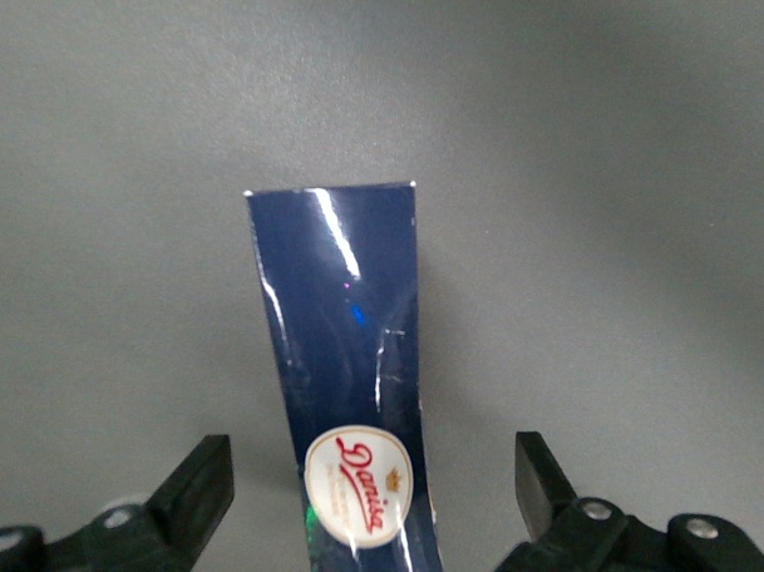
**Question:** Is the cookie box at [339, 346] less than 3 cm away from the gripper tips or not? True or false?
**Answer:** false

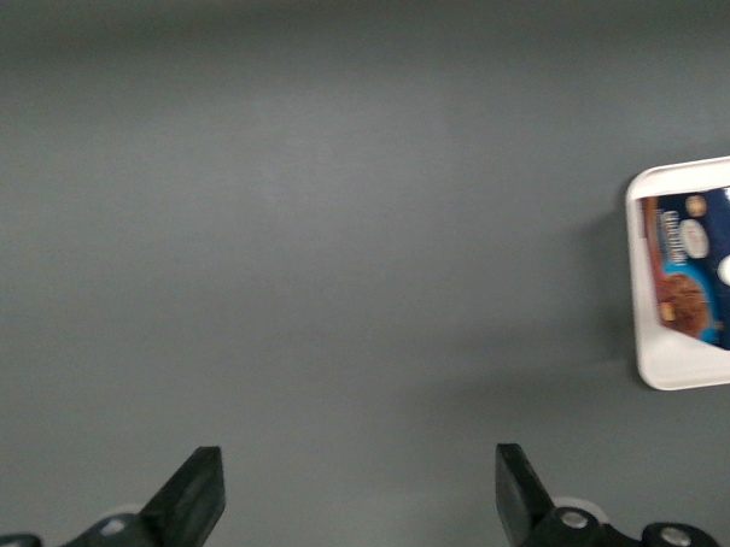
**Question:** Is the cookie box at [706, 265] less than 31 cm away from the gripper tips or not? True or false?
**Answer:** false

